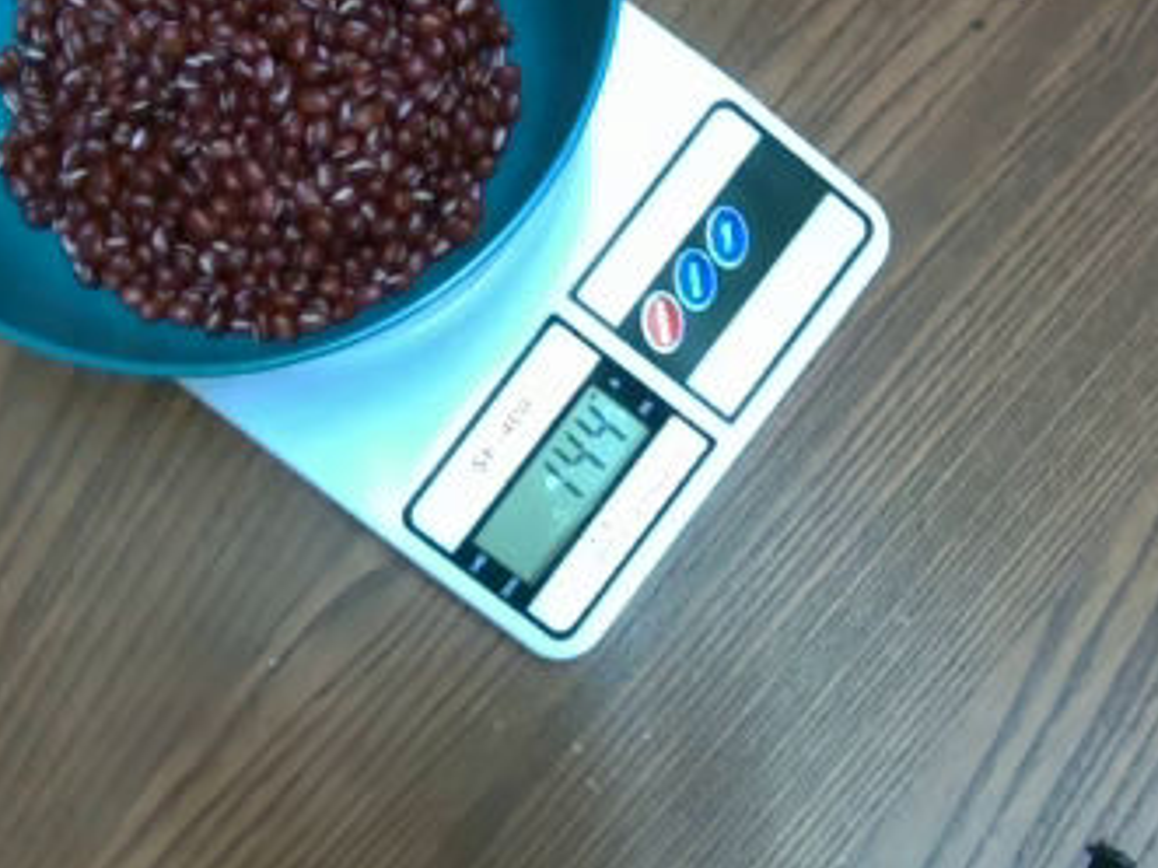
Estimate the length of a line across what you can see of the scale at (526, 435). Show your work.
Real span ~ 15.2 cm
Opposite edges: (377, 534), (725, 78)
Span in pixels = sqrt((725 - 377)**2 + (534 - 78)**2) = 574 px
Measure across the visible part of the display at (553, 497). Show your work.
Real span ~ 5.3 cm
Opposite edges: (502, 566), (622, 406)
Span in pixels = sqrt((622 - 502)**2 + (566 - 406)**2) = 200 px
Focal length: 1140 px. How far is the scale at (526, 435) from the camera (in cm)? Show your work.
Depth = focal length * real span / span in pixels = 1140 * 15.2 / 574 = 30.2 cm
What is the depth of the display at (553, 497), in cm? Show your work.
Depth = focal length * real span / span in pixels = 1140 * 5.3 / 200 = 30.2 cm
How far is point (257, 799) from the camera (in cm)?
31.4
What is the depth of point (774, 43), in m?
0.323
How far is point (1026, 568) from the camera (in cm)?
31.8
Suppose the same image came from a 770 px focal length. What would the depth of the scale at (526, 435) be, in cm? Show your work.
Depth = focal length * real span / span in pixels = 770 * 15.2 / 574 = 20.4 cm
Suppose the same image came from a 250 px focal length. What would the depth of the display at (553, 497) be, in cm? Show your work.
Depth = focal length * real span / span in pixels = 250 * 5.3 / 200 = 6.6 cm
